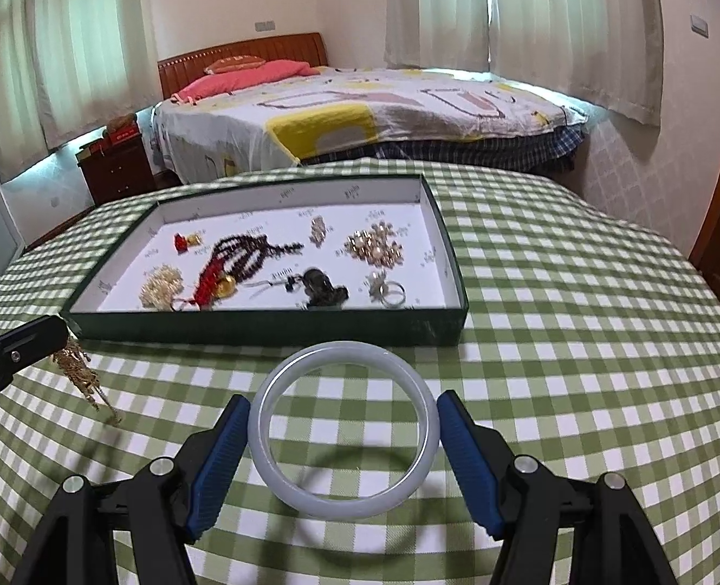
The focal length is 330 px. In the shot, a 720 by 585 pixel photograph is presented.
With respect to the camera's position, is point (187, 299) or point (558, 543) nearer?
point (558, 543)

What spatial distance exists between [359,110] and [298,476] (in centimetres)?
61.5

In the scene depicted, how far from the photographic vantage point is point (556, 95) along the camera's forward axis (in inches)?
44.83

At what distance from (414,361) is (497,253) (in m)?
0.150

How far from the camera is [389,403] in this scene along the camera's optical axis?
17.8cm

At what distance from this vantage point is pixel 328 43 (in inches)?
87.09

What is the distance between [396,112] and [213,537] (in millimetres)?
722

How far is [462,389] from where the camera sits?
183 millimetres

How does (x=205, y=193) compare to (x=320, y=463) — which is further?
(x=205, y=193)

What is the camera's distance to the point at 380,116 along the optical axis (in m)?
0.596

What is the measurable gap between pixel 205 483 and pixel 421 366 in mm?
151

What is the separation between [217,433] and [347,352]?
0.192ft

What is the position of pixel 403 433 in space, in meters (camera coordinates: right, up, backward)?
(0.024, -0.074, -0.164)

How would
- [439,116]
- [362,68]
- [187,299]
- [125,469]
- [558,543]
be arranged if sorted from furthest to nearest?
[362,68] → [439,116] → [187,299] → [125,469] → [558,543]

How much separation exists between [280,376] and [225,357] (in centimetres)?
10.8

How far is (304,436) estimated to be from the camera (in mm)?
164

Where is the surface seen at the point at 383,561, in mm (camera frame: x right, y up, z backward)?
(13, -119, -112)

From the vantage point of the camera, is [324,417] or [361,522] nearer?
[361,522]

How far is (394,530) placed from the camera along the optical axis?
12.4 cm

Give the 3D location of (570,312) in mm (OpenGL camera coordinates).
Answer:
(169, -13, -227)

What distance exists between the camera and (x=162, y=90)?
1709 mm

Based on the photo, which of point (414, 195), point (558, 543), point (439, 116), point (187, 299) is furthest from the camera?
point (439, 116)

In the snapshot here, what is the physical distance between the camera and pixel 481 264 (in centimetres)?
27.5
